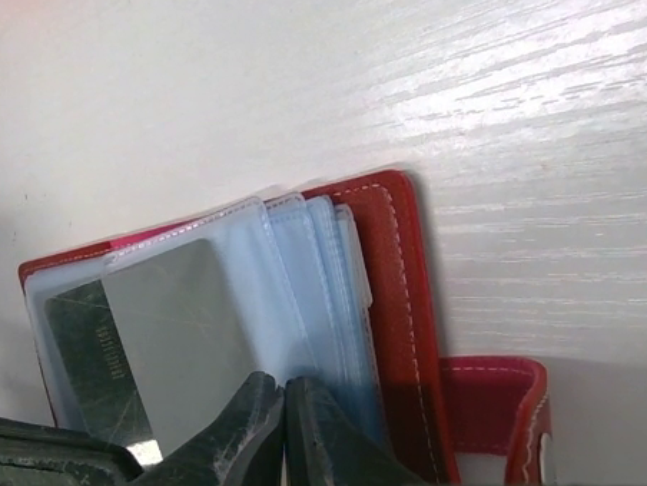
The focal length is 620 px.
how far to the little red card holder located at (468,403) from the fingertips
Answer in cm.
approximately 4.4 cm

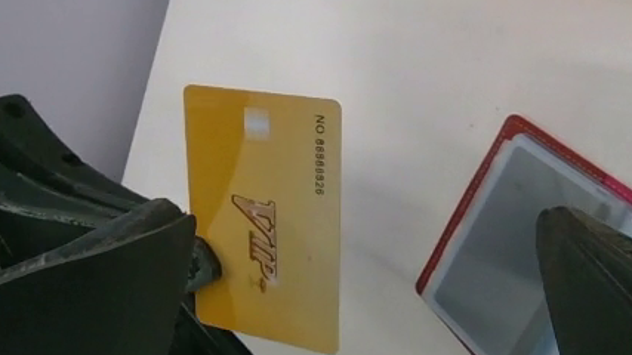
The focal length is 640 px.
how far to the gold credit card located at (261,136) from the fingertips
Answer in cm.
approximately 6.1 cm

